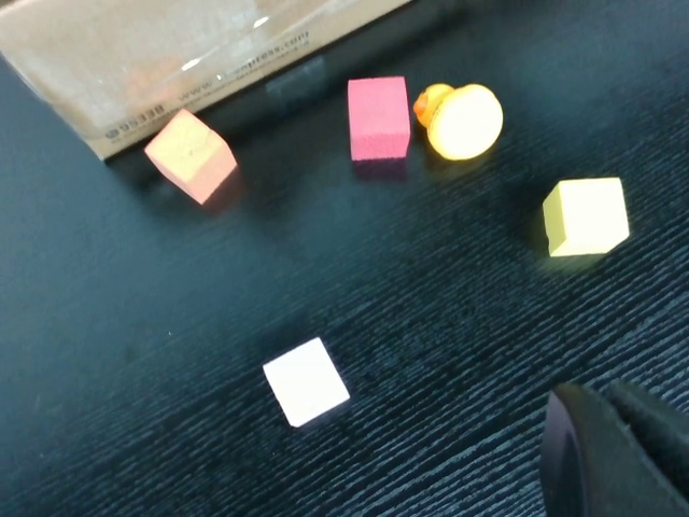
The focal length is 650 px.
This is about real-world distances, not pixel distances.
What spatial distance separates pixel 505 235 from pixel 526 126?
0.258 feet

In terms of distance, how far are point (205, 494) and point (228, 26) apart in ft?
0.887

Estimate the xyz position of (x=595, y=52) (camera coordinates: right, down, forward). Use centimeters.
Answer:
(17.5, -14.7, 44.9)

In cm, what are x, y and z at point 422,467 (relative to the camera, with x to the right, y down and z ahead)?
(4.7, 11.5, 37.5)

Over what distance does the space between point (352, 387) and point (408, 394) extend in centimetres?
3.4

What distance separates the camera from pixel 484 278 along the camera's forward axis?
407mm

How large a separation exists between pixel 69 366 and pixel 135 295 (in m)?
0.057

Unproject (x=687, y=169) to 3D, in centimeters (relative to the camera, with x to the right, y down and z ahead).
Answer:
(22.3, -6.3, 42.1)

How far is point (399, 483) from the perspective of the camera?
0.078 meters

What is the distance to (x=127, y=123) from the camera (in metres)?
0.411

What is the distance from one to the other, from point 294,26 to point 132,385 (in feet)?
0.801

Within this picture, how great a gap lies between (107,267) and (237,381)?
114mm

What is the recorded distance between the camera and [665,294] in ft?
1.306

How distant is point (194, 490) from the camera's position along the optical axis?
0.378 m

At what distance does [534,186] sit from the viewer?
0.422 metres

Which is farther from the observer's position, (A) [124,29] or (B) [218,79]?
(B) [218,79]

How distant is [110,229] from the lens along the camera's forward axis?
16.84 inches

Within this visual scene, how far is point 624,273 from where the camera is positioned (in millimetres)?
403

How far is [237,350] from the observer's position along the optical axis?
0.400 m

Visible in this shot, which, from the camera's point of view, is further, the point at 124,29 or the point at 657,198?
the point at 657,198

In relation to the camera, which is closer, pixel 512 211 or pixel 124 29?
pixel 124 29
